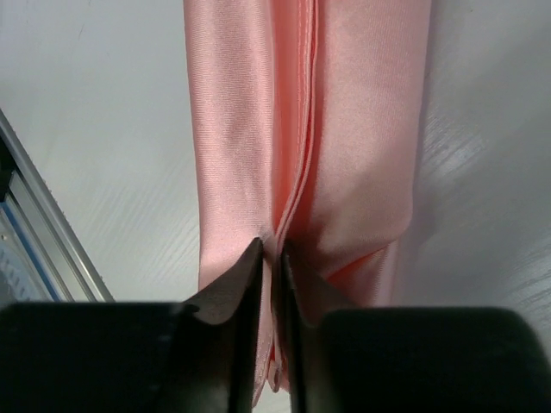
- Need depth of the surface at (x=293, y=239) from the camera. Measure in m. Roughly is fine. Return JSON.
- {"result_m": 0.14}
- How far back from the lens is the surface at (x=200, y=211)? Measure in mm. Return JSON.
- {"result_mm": 159}
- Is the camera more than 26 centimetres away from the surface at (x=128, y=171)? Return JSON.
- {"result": false}
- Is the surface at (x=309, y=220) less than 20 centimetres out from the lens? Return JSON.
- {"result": true}
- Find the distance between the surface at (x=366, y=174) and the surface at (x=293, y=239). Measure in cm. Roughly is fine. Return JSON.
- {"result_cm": 4}
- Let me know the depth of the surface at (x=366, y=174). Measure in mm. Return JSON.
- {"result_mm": 120}
